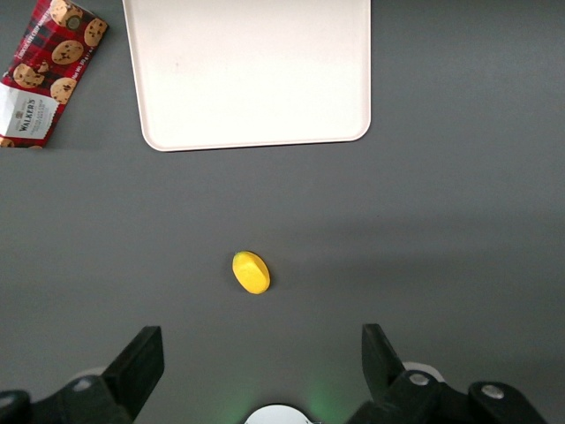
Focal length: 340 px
Input: Depth of the spot at [326, 377] from the viewer? [centimeters] A rough figure will do. Leave out the unit.
Output: 68
Input: Tell me the distance between the spot at [120, 341] and the spot at [179, 177]. [centimeters] A rough figure will do. Leave out the unit.
Output: 36
Input: For my depth test, please say which of the spot at [479, 134] and the spot at [375, 319] is the farther object.
Output: spot at [375, 319]
Input: whats closer to the camera the spot at [120, 341] or the spot at [342, 101]
Output: spot at [342, 101]
Input: Guess how far the spot at [179, 177] is from the lens. [centimeters] A rough figure will do. Leave out the unit.
Output: 59
Input: Next, the distance between the spot at [342, 101] and the spot at [279, 302]. [centimeters] A rough figure will do. Leave out the unit.
Output: 37
